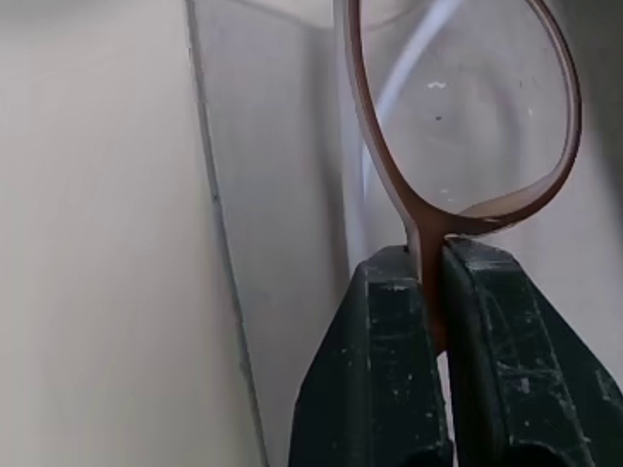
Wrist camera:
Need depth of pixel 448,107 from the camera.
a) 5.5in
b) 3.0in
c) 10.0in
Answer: a) 5.5in
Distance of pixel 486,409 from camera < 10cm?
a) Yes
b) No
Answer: a) Yes
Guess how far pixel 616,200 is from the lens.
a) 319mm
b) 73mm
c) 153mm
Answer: c) 153mm
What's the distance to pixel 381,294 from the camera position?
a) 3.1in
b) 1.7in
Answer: a) 3.1in
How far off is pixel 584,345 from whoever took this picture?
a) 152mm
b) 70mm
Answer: b) 70mm
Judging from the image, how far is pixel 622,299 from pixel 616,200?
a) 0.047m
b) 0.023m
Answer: b) 0.023m
